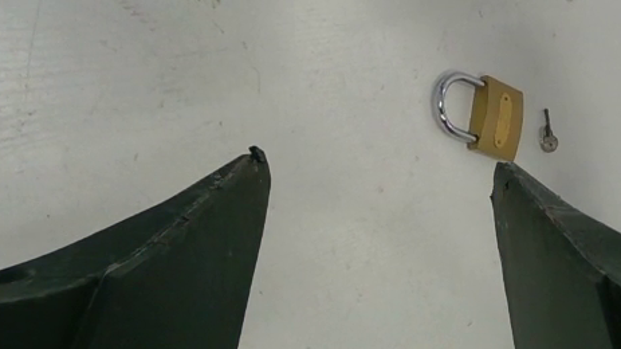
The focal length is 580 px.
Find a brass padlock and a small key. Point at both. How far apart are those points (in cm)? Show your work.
Brass padlock: at (494, 130), depth ≈ 50.5 cm
Small key: at (549, 142), depth ≈ 57.7 cm
Gap in the image plane ≈ 6.8 cm
Depth gap = 57.7 - 50.5 = 7.2 cm
Total distance = √(gap in the image plane² + depth gap²) = √(6.8² + 7.2²) = 9.9 cm
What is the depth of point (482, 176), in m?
0.514
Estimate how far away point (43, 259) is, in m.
0.083
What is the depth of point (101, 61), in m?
0.323
